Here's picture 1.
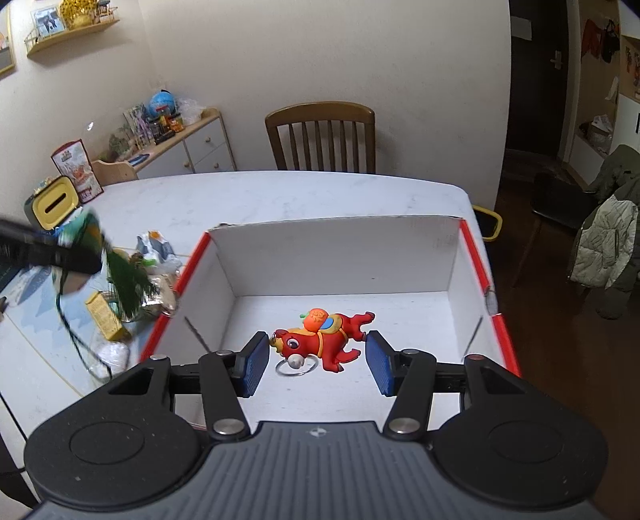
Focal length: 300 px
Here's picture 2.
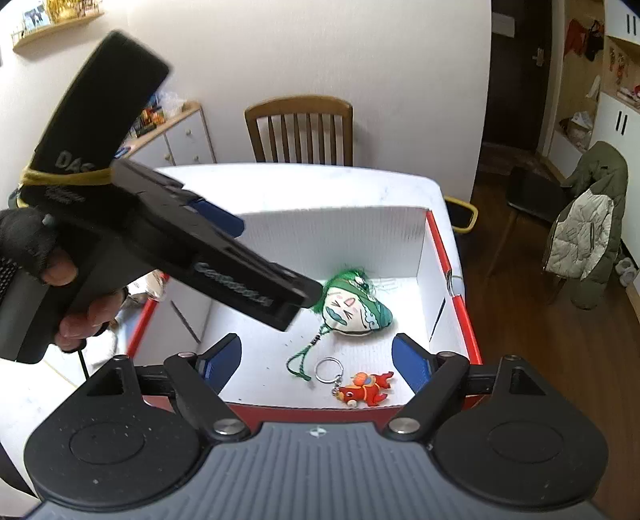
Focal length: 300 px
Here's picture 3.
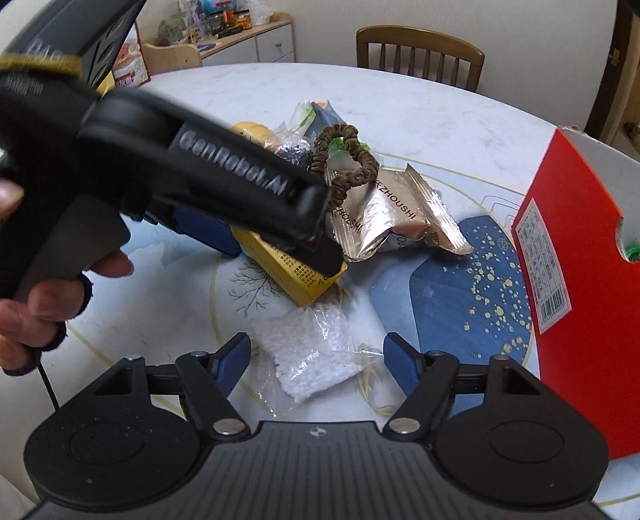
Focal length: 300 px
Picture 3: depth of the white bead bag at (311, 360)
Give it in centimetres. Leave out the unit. 16.8
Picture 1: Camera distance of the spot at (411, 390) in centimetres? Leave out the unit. 7.1
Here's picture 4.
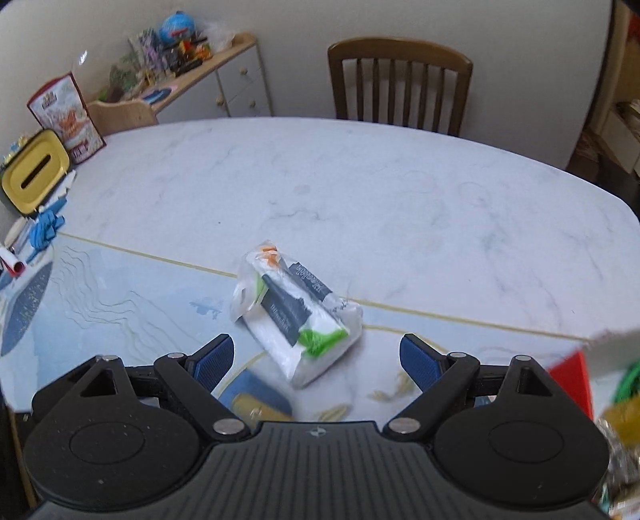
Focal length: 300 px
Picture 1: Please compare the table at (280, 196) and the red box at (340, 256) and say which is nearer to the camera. red box
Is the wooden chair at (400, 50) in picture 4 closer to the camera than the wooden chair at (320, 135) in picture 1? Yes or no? yes
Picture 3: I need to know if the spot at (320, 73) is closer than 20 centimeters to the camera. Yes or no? no
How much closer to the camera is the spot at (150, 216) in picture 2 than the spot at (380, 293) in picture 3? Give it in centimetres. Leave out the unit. 9.9
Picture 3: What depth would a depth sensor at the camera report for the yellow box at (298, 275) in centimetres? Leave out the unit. 17.0
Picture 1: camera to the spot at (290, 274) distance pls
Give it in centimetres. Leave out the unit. 35.4
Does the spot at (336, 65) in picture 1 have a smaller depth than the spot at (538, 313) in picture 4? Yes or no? no
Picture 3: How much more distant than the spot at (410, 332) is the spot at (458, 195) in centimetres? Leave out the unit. 7.6
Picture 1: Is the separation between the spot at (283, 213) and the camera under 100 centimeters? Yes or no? yes
